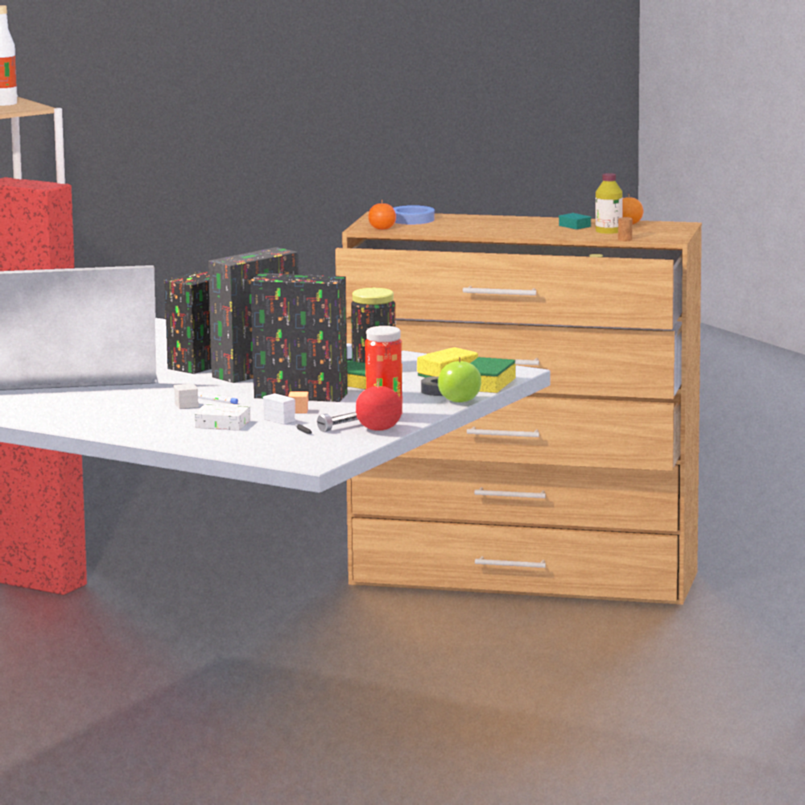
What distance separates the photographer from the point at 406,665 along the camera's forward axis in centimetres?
694.8

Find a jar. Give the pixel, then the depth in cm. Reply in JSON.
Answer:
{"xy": [384, 359], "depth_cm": 536.9}

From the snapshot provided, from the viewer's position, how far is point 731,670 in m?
6.887

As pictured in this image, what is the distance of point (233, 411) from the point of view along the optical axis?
5366mm

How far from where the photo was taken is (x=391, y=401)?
5.306 m

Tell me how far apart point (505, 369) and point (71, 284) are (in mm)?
784

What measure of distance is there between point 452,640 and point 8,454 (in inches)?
46.01

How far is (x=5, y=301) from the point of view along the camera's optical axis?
219.16 inches

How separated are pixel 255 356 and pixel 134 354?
0.246 m

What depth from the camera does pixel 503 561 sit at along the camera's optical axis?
24.138ft

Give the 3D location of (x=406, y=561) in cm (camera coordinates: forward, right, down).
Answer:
(744.6, 1.0, 37.5)

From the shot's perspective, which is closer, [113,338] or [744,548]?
[113,338]

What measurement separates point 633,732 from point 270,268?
145.1 centimetres

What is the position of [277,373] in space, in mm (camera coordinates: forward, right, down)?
(5532, -220, -52)

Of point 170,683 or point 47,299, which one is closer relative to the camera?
point 47,299

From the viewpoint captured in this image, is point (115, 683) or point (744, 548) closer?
point (115, 683)

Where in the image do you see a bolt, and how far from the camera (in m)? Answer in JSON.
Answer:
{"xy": [329, 421], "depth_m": 5.322}

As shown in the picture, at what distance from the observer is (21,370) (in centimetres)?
562.1

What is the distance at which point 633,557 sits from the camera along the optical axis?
7.318 meters
